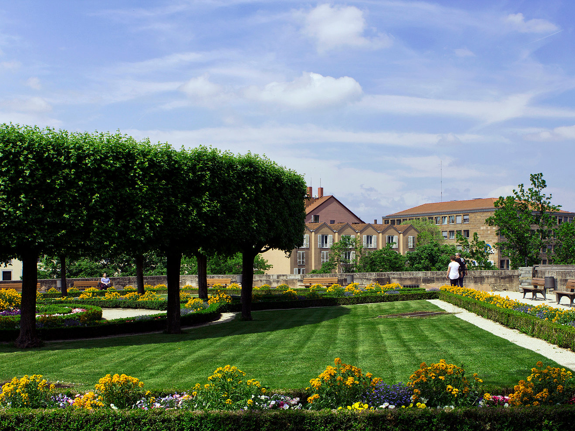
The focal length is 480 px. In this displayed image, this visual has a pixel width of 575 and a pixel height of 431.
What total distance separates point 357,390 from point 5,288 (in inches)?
1053

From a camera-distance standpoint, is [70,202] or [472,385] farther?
[70,202]

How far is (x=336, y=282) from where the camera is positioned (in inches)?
1242

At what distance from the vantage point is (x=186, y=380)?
323 inches

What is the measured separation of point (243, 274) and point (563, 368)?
1274 centimetres

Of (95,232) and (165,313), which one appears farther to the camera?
(165,313)

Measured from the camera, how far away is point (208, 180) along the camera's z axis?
14.8 meters

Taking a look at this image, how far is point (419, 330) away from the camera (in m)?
13.0

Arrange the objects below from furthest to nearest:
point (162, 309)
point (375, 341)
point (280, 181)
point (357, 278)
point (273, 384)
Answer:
point (357, 278)
point (162, 309)
point (280, 181)
point (375, 341)
point (273, 384)

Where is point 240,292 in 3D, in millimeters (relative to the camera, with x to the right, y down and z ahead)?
(-2758, 4513, 28104)

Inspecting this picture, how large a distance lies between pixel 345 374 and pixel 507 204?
33.4 m

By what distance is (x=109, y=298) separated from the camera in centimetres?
2495

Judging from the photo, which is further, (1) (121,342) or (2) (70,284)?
(2) (70,284)

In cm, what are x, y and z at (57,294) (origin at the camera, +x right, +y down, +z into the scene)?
(-1298, 448, 2713)

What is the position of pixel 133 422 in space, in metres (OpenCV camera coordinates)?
(-1.88, 2.52, 5.86)

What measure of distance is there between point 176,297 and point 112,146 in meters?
5.09

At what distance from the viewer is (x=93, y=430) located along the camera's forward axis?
5863 mm

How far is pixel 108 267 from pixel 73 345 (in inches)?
1275

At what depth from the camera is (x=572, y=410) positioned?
18.8ft

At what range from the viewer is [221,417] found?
580 centimetres

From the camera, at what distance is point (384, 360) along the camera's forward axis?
362 inches

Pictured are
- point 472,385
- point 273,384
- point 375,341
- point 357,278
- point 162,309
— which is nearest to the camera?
point 472,385

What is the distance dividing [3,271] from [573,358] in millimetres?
59556
